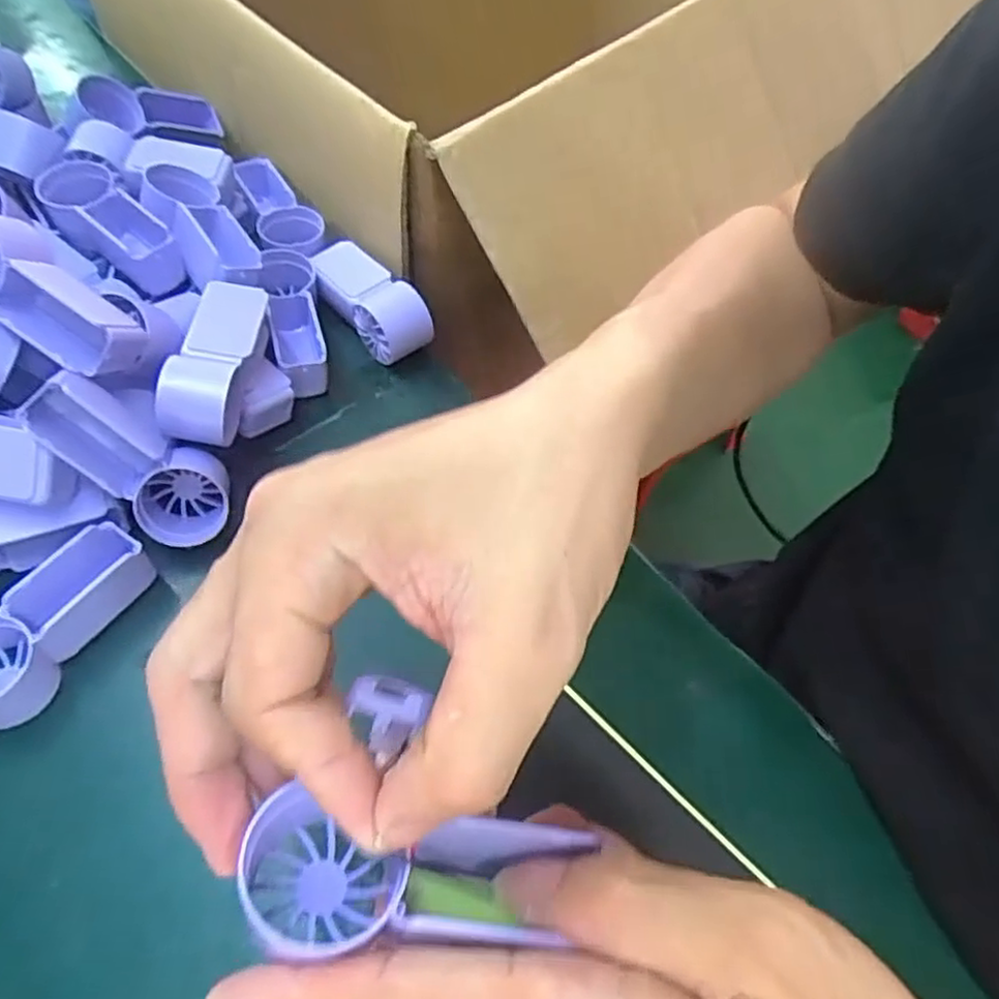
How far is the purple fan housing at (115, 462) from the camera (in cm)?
32.8
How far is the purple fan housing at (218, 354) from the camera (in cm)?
36.0
